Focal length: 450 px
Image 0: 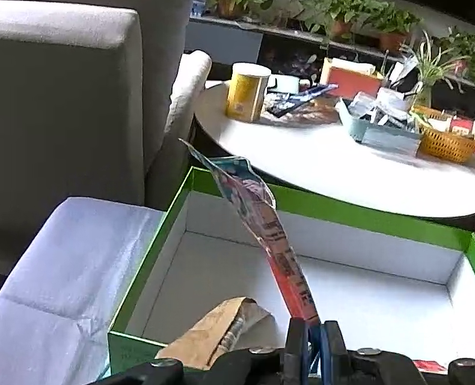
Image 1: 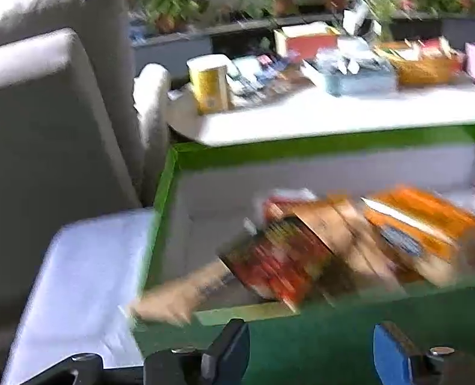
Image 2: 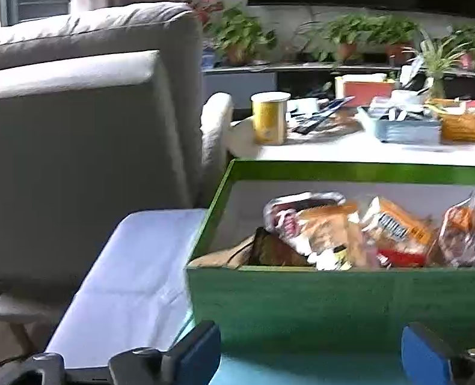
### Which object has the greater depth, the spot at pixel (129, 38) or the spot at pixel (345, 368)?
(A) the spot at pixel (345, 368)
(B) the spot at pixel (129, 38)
B

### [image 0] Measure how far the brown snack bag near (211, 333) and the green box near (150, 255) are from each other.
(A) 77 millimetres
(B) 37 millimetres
A

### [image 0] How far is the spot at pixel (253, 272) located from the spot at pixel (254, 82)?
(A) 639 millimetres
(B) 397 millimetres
A

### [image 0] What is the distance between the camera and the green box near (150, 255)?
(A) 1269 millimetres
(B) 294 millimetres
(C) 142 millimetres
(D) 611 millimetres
B

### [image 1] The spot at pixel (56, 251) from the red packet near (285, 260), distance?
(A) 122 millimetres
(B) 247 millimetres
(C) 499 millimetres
B

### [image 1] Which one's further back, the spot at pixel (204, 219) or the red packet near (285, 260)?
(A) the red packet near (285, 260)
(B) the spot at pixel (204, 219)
B

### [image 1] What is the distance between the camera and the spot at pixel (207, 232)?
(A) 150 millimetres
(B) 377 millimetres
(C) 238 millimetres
B

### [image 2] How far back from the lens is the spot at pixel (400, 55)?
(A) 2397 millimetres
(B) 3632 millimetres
A

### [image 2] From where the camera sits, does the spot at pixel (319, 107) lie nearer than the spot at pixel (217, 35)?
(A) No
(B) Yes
B

